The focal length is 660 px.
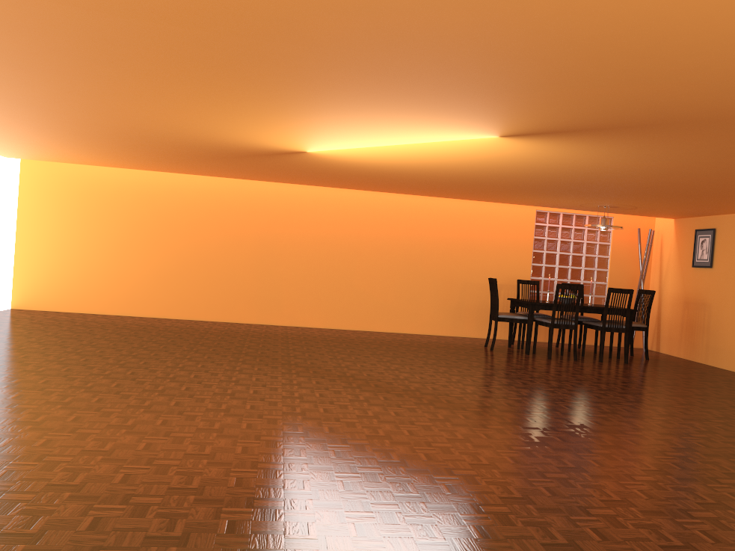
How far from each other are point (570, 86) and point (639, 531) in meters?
1.82

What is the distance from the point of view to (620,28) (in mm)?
2176

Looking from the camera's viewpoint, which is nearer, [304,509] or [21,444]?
[304,509]

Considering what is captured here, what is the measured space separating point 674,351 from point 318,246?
4599 millimetres

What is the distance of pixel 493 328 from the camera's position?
859cm

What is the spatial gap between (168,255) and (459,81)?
583cm

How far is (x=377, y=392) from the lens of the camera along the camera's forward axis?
14.7ft

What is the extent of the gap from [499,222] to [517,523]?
6.50 meters

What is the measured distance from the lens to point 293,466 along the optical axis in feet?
9.17

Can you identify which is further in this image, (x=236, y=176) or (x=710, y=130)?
(x=236, y=176)

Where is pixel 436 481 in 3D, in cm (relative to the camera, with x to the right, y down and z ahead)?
(28, 85, 274)

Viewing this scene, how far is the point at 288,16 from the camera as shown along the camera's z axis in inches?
90.8

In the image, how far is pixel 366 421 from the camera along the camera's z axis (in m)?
3.67

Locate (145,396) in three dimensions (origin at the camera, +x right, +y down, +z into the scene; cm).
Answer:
(-129, 70, 386)

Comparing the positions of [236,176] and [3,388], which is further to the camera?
[236,176]

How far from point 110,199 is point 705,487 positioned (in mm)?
7001

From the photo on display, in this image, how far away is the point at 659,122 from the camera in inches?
134

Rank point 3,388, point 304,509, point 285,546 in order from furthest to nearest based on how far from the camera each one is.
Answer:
point 3,388 > point 304,509 > point 285,546

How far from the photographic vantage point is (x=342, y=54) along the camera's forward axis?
8.86ft

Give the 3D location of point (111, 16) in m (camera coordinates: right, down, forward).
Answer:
(-0.95, -0.96, 2.46)

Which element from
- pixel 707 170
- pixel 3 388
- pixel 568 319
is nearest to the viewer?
pixel 3 388

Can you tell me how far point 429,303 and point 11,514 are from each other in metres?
6.66

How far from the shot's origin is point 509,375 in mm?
5663
